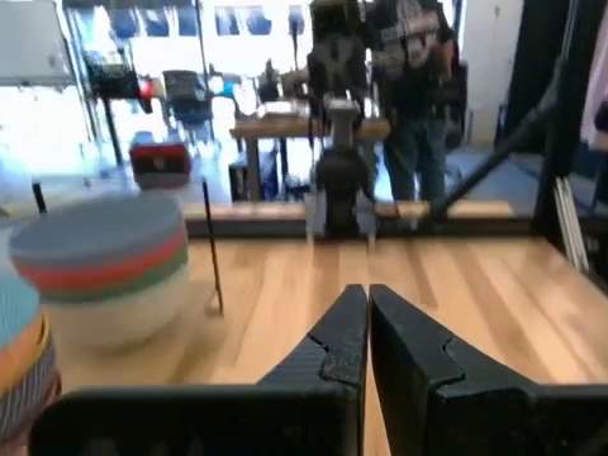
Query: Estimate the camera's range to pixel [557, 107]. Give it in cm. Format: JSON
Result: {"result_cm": 60.0}
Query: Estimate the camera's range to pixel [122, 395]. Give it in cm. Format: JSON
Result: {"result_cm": 3.6}
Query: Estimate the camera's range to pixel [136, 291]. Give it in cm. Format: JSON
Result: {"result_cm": 37.0}
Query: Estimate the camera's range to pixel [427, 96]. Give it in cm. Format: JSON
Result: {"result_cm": 204.1}
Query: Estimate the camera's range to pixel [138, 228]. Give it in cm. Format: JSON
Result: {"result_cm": 40.6}
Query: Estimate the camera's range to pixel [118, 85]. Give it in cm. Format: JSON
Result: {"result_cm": 396.5}
